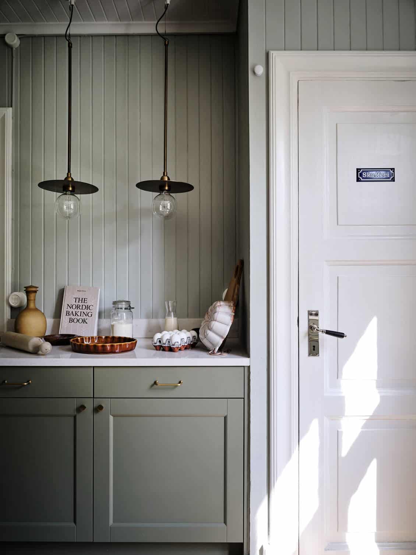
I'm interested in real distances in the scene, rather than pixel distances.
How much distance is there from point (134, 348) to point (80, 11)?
1.86 meters

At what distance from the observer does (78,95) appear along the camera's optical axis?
2.16 metres

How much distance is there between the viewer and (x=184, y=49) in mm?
2148

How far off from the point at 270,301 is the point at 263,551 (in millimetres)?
1058

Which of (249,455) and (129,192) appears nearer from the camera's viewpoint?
(249,455)

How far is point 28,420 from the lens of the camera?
1628 millimetres

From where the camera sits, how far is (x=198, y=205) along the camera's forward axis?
7.08 ft

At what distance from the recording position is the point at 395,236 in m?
1.63

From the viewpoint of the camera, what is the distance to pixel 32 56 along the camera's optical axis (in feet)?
7.13

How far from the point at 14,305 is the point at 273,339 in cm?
148

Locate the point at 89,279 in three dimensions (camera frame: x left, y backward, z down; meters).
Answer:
(0.69, -2.16, 0.01)

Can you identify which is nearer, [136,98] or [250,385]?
[250,385]

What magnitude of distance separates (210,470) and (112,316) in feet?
3.06

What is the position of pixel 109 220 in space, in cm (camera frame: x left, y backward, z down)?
(57, -217, -33)

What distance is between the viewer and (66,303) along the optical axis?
2.12 meters

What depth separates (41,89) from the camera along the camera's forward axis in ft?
7.12

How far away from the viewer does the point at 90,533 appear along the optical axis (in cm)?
162

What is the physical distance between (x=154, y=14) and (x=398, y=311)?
2.01 metres

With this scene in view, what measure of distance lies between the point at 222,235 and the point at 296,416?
1044mm

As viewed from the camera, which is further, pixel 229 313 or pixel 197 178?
pixel 197 178

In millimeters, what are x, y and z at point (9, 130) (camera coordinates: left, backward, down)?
(1145, -2152, -847)
